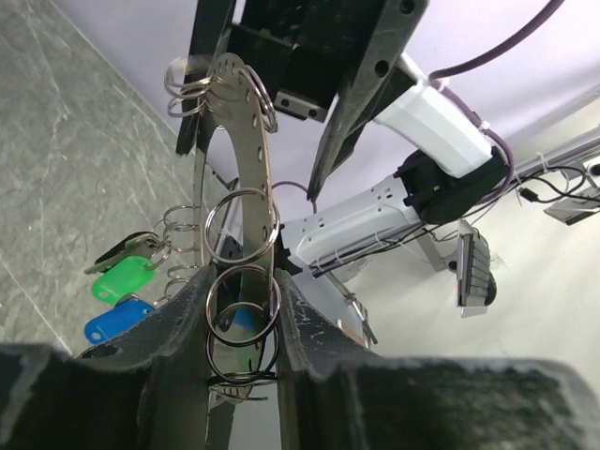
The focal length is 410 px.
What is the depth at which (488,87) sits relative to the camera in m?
0.813

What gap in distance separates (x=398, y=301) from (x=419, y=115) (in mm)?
1134

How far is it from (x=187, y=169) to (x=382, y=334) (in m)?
1.123

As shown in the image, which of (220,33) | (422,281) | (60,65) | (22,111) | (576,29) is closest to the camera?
(220,33)

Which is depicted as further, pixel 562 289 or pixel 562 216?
pixel 562 289

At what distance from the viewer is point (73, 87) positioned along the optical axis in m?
0.599

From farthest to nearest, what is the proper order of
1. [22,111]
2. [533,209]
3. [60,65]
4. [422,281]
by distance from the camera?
[422,281] > [533,209] > [60,65] > [22,111]

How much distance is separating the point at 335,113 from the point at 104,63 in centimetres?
63.5

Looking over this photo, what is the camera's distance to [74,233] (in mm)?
487

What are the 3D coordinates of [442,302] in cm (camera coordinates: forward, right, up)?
(148.1, 50.0, -27.5)

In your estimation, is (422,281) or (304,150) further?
(422,281)

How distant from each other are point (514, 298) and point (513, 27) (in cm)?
101.0

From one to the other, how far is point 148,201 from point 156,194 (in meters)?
0.025

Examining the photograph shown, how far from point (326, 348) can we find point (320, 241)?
0.532 meters

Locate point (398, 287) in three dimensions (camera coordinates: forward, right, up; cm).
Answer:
(140.9, 33.2, -21.2)

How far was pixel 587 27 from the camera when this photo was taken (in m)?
0.747

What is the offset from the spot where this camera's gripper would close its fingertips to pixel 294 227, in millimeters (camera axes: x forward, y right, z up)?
(486, 10, 15)

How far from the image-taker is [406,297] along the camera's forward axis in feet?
4.765

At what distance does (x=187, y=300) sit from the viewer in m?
0.102

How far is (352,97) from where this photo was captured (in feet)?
0.724

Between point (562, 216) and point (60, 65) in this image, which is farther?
point (562, 216)

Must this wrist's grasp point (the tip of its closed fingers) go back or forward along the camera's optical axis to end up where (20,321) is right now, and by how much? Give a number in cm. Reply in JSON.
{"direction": "forward", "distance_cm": 23.8}

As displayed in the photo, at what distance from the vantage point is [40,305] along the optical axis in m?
0.411

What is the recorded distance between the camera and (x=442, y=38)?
0.731m

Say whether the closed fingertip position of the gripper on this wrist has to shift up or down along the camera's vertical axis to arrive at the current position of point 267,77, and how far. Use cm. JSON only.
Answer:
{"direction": "up", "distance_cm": 11.1}

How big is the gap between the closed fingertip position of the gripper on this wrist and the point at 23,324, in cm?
36.6

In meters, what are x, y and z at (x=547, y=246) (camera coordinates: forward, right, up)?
(1.279, 0.739, -0.064)
